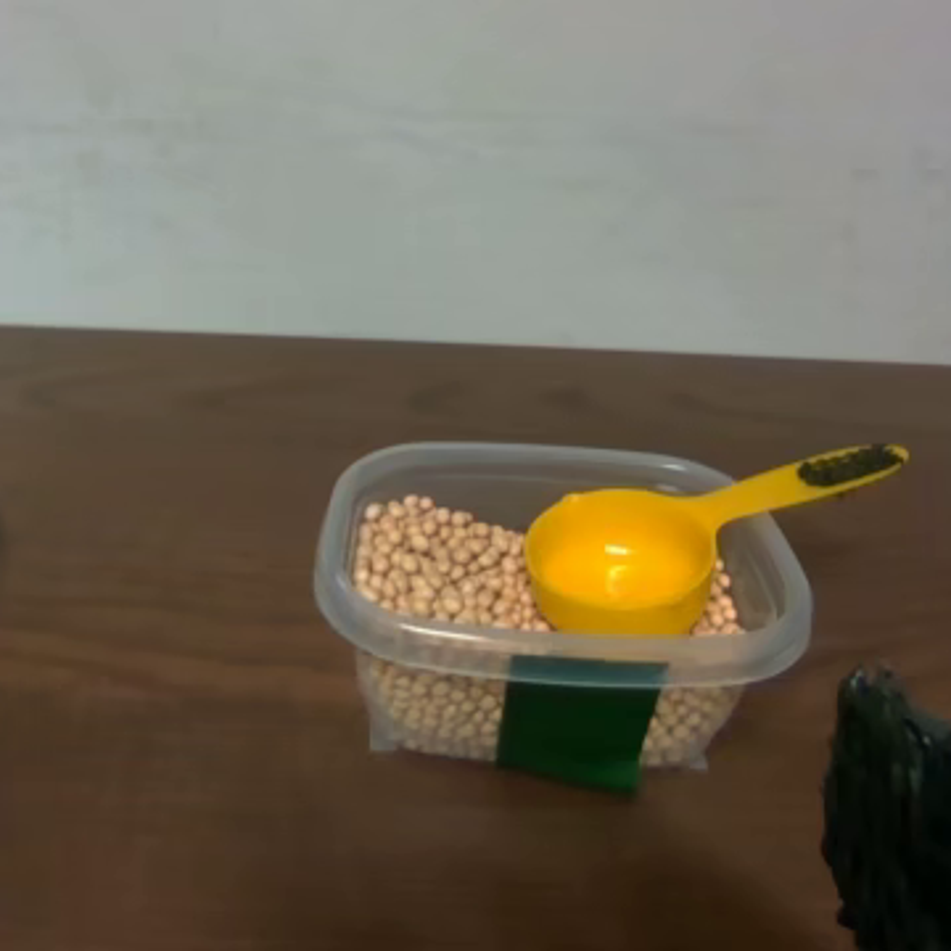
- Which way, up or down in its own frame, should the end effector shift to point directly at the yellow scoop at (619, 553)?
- down
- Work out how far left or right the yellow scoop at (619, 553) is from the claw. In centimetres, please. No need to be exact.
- right by 8 centimetres
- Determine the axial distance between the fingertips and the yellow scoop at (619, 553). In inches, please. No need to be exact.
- approximately 7 inches
